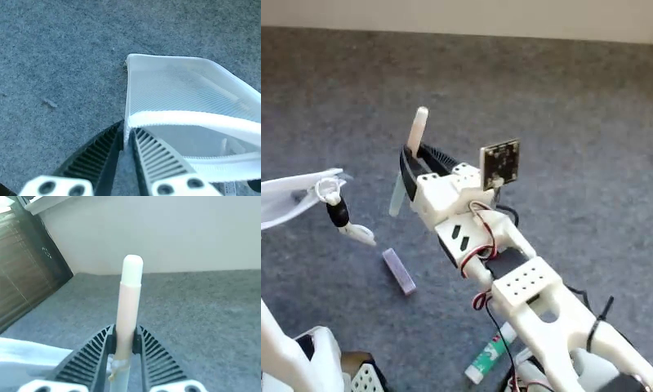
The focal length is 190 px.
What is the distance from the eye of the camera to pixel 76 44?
317 mm

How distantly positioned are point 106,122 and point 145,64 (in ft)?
0.36

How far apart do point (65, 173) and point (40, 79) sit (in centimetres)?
26.8

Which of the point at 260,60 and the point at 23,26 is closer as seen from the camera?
the point at 260,60

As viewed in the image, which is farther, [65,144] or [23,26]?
[23,26]

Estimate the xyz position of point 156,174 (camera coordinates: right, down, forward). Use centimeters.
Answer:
(1.1, 3.5, 8.4)

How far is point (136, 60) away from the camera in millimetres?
299

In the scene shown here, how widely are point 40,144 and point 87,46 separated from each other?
0.18 metres

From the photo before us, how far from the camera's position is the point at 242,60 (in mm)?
290

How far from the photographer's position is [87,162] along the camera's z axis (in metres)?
0.09

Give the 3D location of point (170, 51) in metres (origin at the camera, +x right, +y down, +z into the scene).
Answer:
(0.064, -0.074, 0.301)

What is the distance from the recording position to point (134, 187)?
28.0 centimetres

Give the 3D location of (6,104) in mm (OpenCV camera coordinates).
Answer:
(-208, 11, 313)

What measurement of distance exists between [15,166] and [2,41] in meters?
0.21

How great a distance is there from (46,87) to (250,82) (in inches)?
12.77

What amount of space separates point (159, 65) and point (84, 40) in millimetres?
133

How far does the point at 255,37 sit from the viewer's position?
0.29m

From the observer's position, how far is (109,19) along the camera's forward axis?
318 mm

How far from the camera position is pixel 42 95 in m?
0.31

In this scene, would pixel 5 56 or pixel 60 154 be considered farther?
pixel 5 56

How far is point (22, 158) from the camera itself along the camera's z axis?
297 millimetres
